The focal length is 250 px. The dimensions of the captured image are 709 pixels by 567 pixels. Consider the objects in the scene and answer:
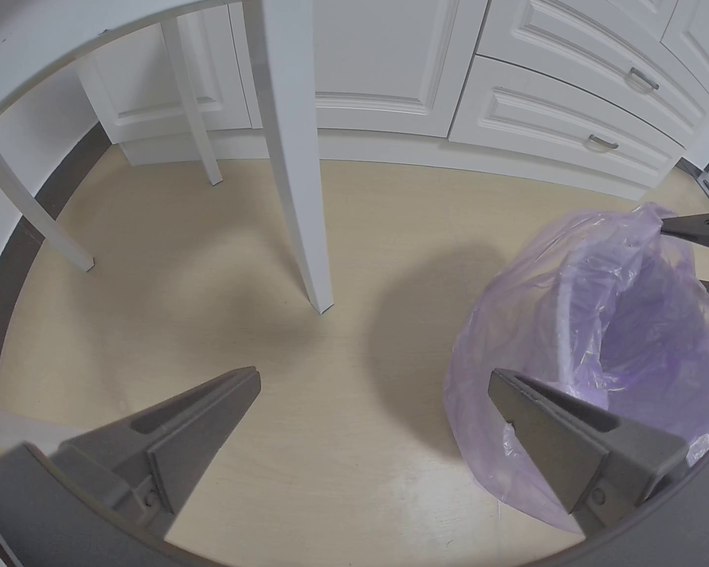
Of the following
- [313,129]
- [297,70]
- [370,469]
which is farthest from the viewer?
[370,469]

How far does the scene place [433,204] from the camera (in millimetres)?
474

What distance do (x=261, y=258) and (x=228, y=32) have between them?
0.381 metres

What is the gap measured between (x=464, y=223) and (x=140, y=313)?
0.596 metres

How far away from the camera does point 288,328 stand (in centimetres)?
35.6

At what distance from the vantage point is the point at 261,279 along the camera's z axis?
0.389 metres

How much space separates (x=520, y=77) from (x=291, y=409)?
2.099ft

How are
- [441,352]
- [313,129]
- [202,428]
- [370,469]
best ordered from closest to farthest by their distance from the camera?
[202,428] → [313,129] → [370,469] → [441,352]

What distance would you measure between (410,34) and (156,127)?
1.797 feet

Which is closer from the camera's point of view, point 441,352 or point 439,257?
point 441,352

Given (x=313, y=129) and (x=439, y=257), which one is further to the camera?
(x=439, y=257)

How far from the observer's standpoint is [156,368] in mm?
316

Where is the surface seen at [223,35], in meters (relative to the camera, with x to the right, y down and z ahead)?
(-0.223, -0.387, 0.266)

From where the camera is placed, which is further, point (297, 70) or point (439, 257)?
point (439, 257)

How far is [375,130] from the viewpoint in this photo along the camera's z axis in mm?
442

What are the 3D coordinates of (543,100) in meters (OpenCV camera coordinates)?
(0.364, -0.344, 0.332)

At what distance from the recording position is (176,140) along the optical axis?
461mm

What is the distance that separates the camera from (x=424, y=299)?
1.252 ft

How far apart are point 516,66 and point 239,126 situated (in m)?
0.540

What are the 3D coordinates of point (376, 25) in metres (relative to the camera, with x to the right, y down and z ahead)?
(0.026, -0.384, 0.263)

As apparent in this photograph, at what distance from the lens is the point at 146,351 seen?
0.325m

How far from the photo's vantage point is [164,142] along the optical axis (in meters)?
0.463

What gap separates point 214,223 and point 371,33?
0.425 m
